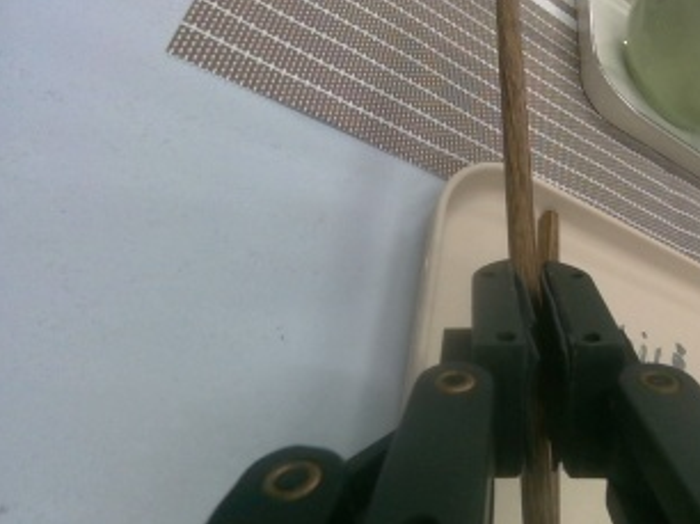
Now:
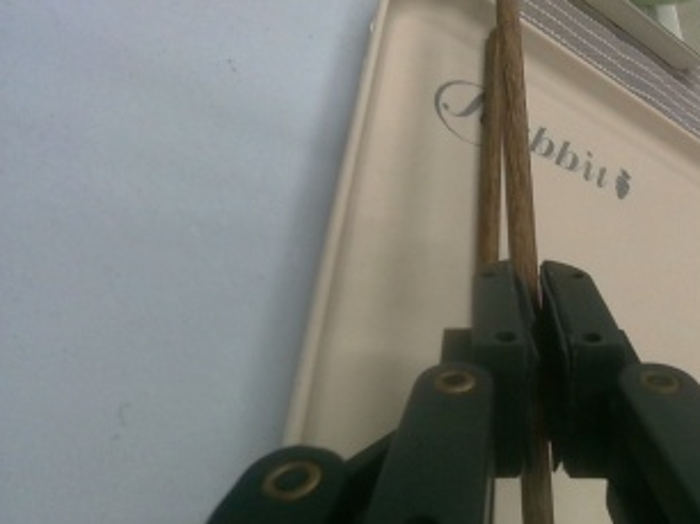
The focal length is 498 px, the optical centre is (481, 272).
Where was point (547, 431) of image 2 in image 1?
on the gripper
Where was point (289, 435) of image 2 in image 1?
out of view
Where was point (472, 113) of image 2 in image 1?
hidden
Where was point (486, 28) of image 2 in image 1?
[539, 210]
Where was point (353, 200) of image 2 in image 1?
hidden
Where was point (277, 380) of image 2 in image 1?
out of view
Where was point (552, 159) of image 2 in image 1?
hidden
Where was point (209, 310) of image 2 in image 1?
out of view
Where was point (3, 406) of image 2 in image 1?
out of view
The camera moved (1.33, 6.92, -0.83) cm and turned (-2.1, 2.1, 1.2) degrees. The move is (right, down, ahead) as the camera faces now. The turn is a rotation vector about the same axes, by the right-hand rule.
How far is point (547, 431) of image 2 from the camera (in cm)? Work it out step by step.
In image 1: it moves with the camera, so can't triangulate
Depth: about 8.5 cm
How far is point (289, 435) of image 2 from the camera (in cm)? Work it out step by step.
In image 1: out of view, so can't triangulate
Depth: about 10.5 cm
